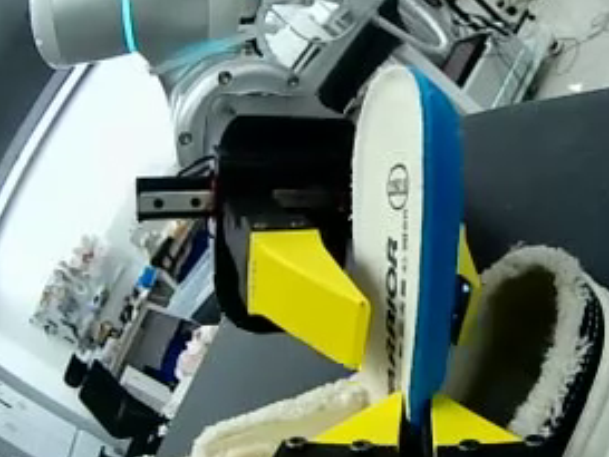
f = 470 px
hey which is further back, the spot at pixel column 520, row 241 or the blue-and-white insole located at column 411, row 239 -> The spot at pixel column 520, row 241.
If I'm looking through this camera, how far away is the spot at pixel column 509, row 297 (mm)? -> 144 millimeters.
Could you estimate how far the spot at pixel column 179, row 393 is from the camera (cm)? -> 140.2 centimeters.
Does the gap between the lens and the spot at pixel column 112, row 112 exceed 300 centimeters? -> Yes.
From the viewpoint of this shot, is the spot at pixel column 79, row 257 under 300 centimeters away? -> No.
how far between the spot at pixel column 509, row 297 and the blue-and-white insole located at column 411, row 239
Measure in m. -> 0.060 meters.
